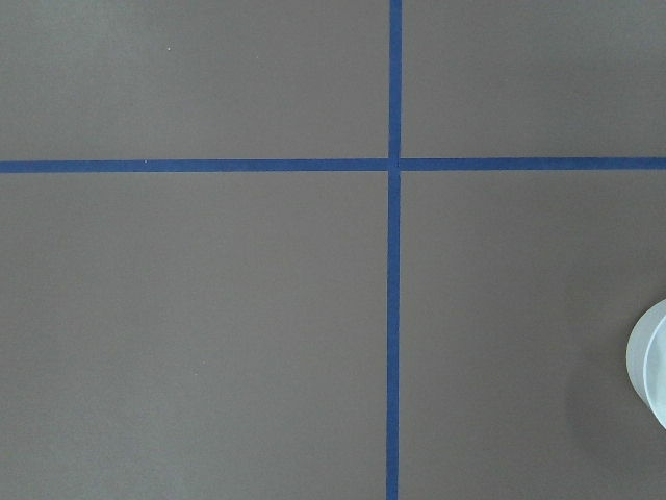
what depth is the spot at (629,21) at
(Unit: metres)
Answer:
0.378
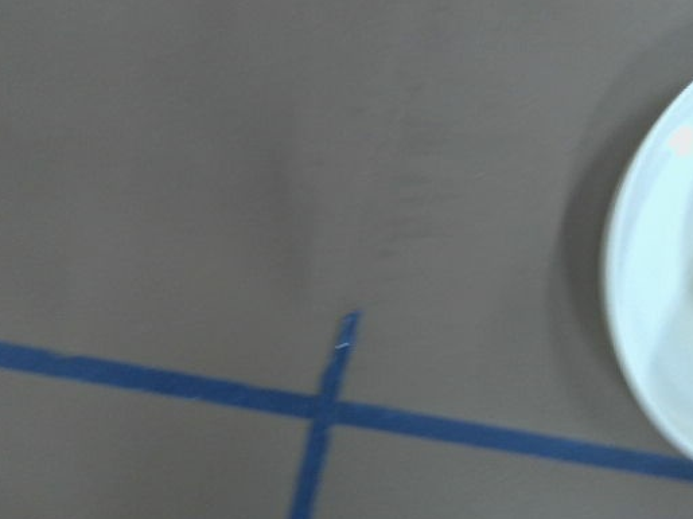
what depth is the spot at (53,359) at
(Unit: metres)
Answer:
0.235
